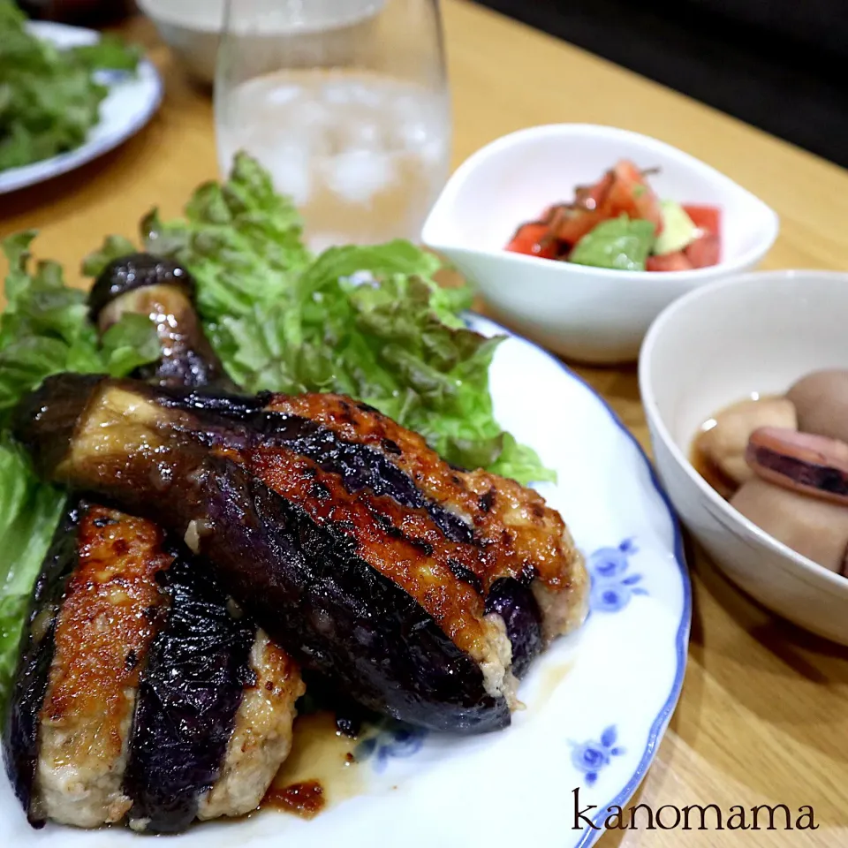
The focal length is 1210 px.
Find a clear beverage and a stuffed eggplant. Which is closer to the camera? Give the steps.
Clear beverage: pixel (344, 147), depth ~ 42.2 cm
Stuffed eggplant: pixel (334, 534), depth ~ 28.8 cm
Compare the depths: 28.8 < 42.2
Closer to the camera: stuffed eggplant
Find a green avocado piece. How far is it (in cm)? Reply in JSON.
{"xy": [616, 245], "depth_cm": 37.9}
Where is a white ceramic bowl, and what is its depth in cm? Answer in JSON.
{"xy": [571, 288], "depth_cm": 36.7}
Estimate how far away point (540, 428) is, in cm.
35.4
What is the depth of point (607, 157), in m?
0.434
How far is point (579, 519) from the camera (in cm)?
33.2
